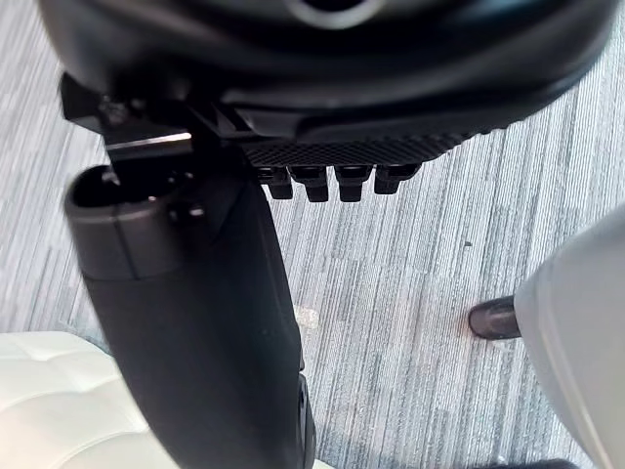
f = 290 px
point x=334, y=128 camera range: 0.055 m.
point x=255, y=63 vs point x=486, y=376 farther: Point x=486, y=376.
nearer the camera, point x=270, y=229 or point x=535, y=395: Point x=270, y=229.
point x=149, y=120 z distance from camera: 0.050 m.
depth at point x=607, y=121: 0.508 m.
